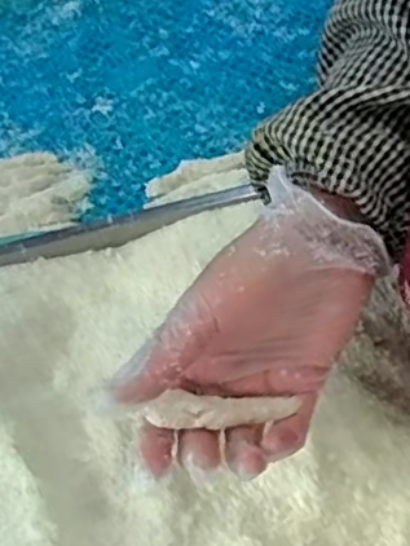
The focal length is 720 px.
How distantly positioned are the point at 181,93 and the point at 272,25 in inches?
4.91

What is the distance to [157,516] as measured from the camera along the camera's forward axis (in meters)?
0.418

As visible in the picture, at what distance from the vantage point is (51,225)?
1.982 feet

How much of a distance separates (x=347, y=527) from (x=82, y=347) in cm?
20.9

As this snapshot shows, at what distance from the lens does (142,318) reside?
19.65 inches

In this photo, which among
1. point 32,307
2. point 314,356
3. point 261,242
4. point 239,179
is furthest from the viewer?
point 239,179

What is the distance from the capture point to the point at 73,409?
0.474 meters

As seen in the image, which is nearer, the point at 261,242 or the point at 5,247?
the point at 261,242

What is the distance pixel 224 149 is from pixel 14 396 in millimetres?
290

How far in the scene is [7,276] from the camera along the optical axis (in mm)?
524

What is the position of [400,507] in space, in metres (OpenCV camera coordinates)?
(0.116, 0.139, 0.424)

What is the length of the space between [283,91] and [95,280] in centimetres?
27.3

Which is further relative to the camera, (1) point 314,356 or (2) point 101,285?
(2) point 101,285

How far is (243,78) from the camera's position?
68.1 cm

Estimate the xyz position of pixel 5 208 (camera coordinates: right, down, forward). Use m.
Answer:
(-0.167, -0.054, 0.615)

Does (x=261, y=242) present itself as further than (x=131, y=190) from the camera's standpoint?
No

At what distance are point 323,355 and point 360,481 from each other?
101 millimetres

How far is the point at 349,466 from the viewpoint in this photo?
16.72 inches

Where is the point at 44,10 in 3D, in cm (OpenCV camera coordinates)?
(-16.6, -27.2, 75.5)

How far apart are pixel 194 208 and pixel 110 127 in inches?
7.02

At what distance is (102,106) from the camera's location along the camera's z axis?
0.677 metres

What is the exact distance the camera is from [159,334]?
0.342 m

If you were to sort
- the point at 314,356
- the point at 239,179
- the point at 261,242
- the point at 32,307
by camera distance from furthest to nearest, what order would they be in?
1. the point at 239,179
2. the point at 32,307
3. the point at 314,356
4. the point at 261,242
